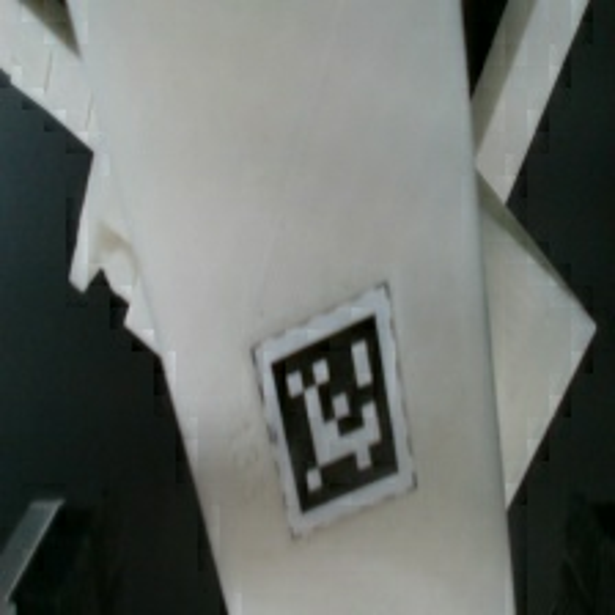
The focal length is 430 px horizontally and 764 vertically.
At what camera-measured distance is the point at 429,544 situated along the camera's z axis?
0.275ft

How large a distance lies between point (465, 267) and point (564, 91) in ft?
0.648

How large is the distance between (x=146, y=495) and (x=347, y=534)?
9.28 inches

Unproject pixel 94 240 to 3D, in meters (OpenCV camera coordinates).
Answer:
(-0.053, -0.008, 0.105)

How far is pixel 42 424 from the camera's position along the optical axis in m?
0.271

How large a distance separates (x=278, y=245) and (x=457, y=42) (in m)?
0.033

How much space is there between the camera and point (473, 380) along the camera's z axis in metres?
0.077

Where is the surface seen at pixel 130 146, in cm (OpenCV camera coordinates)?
(-2.9, -1.4, 6.9)

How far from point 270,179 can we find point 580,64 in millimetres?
221

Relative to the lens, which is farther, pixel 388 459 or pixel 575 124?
pixel 575 124

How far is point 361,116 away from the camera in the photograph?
0.224 feet

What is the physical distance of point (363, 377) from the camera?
0.253 ft

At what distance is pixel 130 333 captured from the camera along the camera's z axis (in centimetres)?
25.8

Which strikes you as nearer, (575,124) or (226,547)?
(226,547)

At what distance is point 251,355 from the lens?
0.250 ft

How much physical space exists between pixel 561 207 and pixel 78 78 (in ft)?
0.816

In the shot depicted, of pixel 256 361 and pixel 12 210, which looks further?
pixel 12 210

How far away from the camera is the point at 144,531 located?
29.0 cm

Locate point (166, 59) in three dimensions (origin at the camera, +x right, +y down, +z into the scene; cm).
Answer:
(-2.2, -2.1, 6.7)

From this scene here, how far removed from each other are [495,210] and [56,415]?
0.861ft

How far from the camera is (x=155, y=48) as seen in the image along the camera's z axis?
66 millimetres
